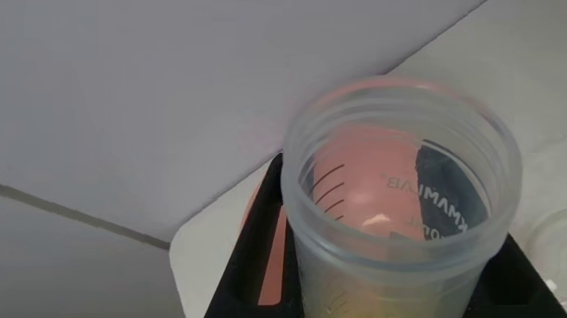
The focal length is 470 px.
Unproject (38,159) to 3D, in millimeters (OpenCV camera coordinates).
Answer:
(-164, 1, 328)

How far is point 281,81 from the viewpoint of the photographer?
1.186ft

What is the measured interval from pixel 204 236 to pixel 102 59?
0.657 ft

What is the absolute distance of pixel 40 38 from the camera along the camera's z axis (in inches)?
10.50

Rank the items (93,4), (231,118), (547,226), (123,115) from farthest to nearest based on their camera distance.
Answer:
1. (231,118)
2. (123,115)
3. (547,226)
4. (93,4)

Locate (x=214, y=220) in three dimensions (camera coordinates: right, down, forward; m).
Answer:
(-0.062, 0.057, 0.438)

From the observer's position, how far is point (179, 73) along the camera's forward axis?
0.32 m

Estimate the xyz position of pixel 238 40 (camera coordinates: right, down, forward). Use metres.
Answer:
(-0.029, -0.078, 0.316)

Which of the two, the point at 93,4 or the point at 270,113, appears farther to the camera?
the point at 270,113

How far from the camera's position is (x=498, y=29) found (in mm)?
367

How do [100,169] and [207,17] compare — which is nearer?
[207,17]

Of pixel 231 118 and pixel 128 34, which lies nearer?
pixel 128 34

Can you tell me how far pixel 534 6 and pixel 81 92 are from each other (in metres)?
0.34

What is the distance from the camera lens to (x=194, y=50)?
0.31 metres

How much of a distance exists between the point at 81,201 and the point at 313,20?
0.739 ft

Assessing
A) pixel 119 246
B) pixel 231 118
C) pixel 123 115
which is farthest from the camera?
pixel 119 246

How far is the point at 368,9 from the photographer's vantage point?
1.120ft

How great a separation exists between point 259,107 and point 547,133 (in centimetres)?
21.6

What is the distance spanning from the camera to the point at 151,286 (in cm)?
56.5

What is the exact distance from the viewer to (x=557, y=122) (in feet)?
1.04

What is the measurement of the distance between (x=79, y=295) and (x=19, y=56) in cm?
35.6

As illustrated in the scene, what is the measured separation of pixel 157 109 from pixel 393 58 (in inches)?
7.74

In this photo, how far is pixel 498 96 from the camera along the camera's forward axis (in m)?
0.35
